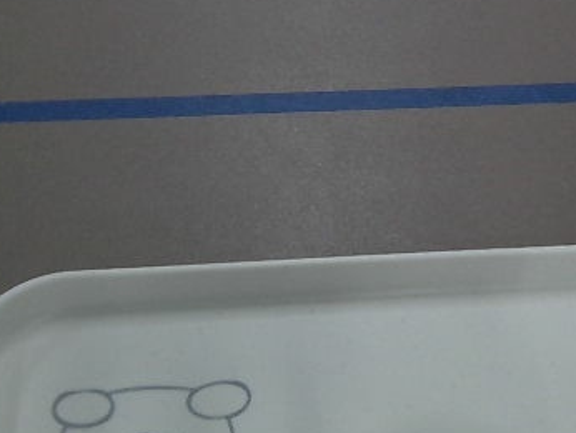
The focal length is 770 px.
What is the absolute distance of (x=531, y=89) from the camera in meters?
0.309

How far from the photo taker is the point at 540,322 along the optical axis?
0.825 ft

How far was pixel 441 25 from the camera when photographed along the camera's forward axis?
32.7cm

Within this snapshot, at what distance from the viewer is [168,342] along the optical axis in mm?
250

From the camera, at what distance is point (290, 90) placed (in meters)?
0.309

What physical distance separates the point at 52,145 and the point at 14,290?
0.068 meters

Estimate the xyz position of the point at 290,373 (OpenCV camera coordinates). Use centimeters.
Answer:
(0.1, 5.0, 24.3)

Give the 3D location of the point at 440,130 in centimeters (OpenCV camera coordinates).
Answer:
(5.9, -3.3, 29.8)

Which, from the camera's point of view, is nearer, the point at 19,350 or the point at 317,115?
the point at 19,350

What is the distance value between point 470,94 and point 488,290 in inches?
3.53

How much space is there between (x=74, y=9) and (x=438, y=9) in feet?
0.512

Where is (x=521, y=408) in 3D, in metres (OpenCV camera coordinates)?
(0.073, 0.060, 0.236)

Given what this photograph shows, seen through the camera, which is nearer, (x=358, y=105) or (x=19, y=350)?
(x=19, y=350)

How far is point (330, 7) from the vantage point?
0.333 m

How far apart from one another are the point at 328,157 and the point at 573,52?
4.61 inches

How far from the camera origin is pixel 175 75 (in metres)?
0.314

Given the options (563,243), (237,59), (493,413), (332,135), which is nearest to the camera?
(493,413)

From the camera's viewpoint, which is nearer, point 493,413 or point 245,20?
point 493,413

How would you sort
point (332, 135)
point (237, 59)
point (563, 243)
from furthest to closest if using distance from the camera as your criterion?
1. point (237, 59)
2. point (332, 135)
3. point (563, 243)

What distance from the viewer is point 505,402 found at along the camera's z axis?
0.237m

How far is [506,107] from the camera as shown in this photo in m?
0.304

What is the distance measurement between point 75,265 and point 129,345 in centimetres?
3.8

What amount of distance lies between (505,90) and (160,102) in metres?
0.138
